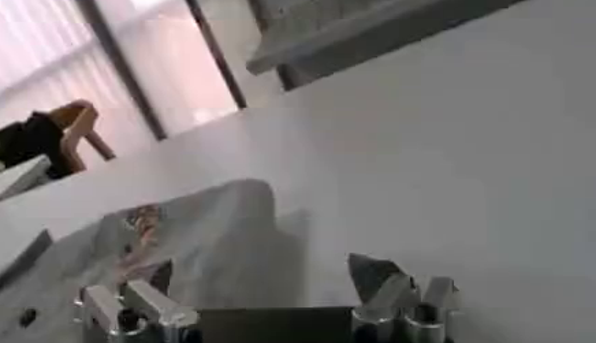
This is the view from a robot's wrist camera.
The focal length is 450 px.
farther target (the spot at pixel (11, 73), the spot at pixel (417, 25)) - the spot at pixel (11, 73)
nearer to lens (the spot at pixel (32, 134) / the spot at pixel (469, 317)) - the spot at pixel (469, 317)
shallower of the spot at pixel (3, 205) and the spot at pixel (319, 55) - the spot at pixel (3, 205)
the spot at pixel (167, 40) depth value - 1.73m
